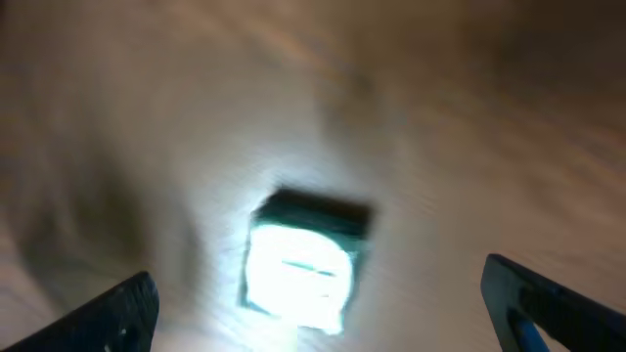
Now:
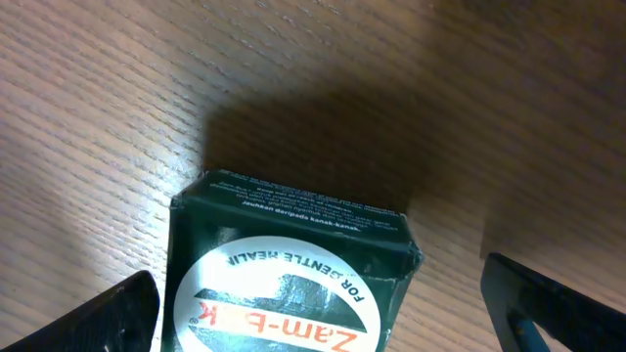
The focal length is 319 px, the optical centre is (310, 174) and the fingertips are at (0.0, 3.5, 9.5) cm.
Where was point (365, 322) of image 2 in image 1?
[341, 277]
